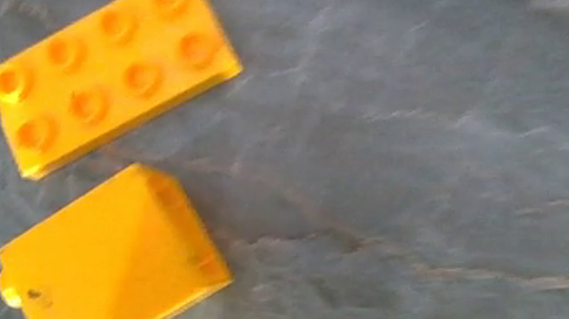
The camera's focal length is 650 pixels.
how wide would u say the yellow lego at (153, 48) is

1.3 in

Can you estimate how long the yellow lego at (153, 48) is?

2.5 in

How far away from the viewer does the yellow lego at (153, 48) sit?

6.6 in

